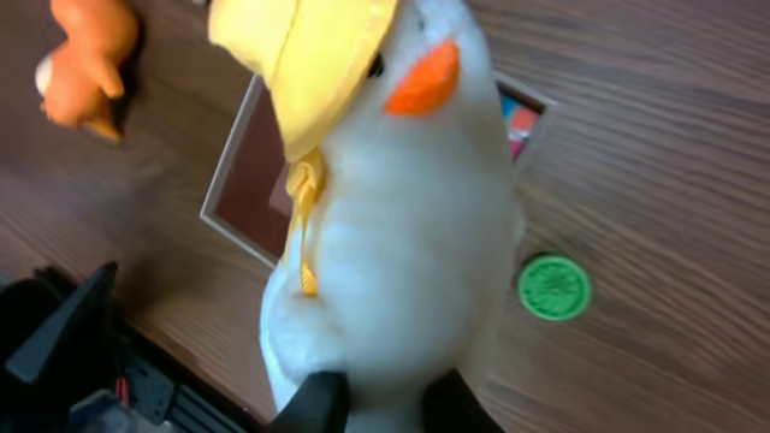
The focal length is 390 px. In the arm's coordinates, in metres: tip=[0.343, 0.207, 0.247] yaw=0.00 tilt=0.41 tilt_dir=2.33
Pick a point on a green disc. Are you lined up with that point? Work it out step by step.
Green disc: at (555, 283)
Going straight down, the gripper lands at: (380, 358)
Gap right in the picture ≈ 0.069 m
Gap up in the picture ≈ -0.045 m, ignoring height (the point only appears above the landing spot because of the viewpoint)
Picture right, in the arm's axes = (cos(yaw), sin(yaw)) = (cos(0.00), sin(0.00)) = (1.000, 0.000)
Picture up, in the arm's axes = (-sin(yaw), cos(yaw)) = (0.000, 1.000)
Move = gap right * picture right + gap up * picture up = 0.069 * (1.000, 0.000) + (-0.045) * (0.000, 1.000) = (0.069, -0.045) m
Target = tip + move = (0.343, 0.207) + (0.069, -0.045) = (0.412, 0.162) m
Length of the move = sqrt(0.069^2 + (-0.045)^2) = 0.082 m
Lined up (within 0.02 m)? 0.082 >= 0.02, so no
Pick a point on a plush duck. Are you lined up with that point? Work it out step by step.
Plush duck: at (383, 301)
Going straight down, the gripper lands at: (380, 358)
Gap right in the picture ≈ 0.004 m
Gap up in the picture ≈ 0.019 m
Picture right, in the arm's axes = (cos(yaw), sin(yaw)) = (cos(0.00), sin(0.00)) = (1.000, 0.000)
Picture up, in the arm's axes = (-sin(yaw), cos(yaw)) = (0.000, 1.000)
Move = gap right * picture right + gap up * picture up = 0.004 * (1.000, 0.000) + 0.019 * (0.000, 1.000) = (0.004, 0.019) m
Target = tip + move = (0.343, 0.207) + (0.004, 0.019) = (0.347, 0.226) m
Length of the move = sqrt(0.004^2 + 0.019^2) = 0.019 m
Lined up (within 0.02 m)? 0.019 < 0.02, so yes
